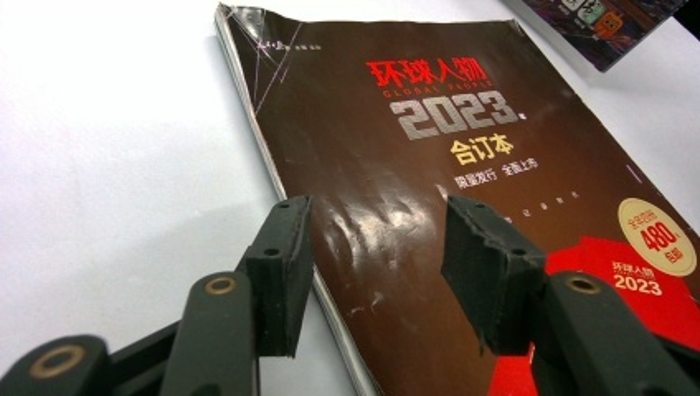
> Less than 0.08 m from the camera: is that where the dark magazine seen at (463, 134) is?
No
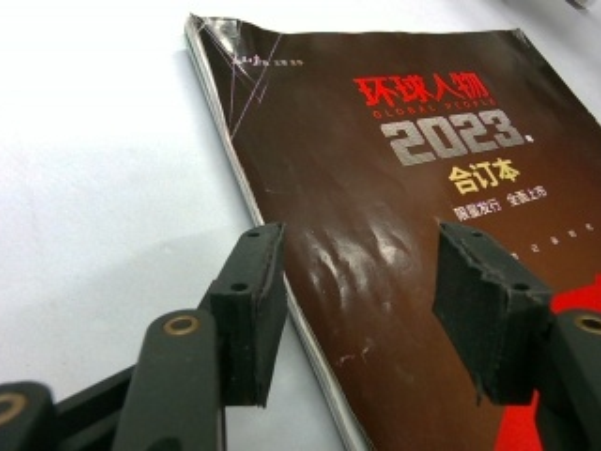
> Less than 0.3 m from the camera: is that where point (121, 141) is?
Yes
